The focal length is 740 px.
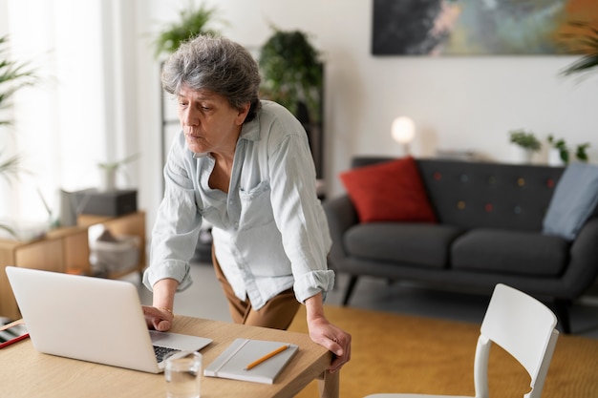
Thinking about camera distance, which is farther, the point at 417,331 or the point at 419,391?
the point at 417,331

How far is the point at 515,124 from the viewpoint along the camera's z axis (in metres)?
4.70

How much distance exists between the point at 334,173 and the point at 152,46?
5.27ft

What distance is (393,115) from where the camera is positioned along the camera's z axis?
4988mm

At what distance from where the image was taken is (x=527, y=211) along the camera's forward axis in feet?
14.0

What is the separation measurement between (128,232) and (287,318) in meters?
2.73

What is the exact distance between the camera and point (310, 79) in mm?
4809

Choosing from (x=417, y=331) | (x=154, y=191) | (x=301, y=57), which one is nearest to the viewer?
(x=417, y=331)

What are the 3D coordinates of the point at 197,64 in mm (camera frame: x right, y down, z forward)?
(-239, -317, 1752)

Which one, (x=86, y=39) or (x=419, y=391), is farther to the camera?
(x=86, y=39)

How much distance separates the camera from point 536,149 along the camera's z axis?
447 cm

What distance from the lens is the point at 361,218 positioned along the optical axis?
14.3 ft

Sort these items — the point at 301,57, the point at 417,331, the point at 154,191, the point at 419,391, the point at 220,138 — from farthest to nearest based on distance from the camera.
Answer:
1. the point at 154,191
2. the point at 301,57
3. the point at 417,331
4. the point at 419,391
5. the point at 220,138

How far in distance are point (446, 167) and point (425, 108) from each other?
0.59 meters

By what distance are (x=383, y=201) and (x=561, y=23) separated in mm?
1520

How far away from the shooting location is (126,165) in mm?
5328

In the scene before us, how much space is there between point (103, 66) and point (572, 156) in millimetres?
3091

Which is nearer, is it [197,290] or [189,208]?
[189,208]

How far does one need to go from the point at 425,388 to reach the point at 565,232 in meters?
1.31

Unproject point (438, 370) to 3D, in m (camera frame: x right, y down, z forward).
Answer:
(0.62, 0.76, 3.29)

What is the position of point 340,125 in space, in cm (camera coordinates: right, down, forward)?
(29, -51, 515)

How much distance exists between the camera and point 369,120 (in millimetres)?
5066

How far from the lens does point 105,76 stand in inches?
200
